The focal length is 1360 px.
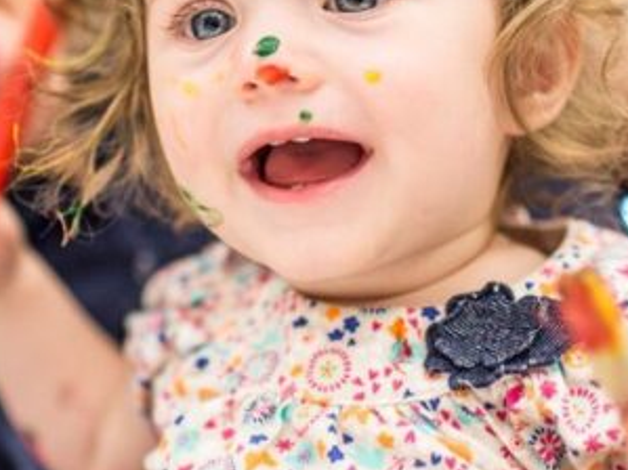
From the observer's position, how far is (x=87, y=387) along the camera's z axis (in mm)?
734

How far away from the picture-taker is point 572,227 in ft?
1.85

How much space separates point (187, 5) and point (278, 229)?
92 millimetres

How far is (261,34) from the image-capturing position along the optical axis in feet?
1.54

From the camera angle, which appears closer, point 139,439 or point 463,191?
point 463,191

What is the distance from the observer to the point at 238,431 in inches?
21.2

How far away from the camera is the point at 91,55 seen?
601 mm

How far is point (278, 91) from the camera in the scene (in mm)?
463

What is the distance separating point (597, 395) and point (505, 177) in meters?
0.11

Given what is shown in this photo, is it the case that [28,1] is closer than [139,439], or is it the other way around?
[139,439]

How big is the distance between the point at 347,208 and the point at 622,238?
15 centimetres

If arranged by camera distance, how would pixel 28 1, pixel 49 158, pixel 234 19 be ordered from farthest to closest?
1. pixel 28 1
2. pixel 49 158
3. pixel 234 19

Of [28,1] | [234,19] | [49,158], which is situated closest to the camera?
[234,19]

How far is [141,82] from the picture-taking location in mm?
563

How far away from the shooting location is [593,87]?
54cm

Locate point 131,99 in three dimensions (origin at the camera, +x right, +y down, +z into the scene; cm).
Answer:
(-8, -6, 57)

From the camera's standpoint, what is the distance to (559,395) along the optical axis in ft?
1.59

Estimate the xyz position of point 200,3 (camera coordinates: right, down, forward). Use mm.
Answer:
(-42, -86, 498)

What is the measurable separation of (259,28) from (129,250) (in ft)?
1.20

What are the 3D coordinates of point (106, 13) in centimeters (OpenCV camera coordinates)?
(-9, -10, 61)

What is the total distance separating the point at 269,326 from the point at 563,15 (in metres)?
0.18

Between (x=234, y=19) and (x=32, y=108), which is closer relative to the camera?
(x=234, y=19)
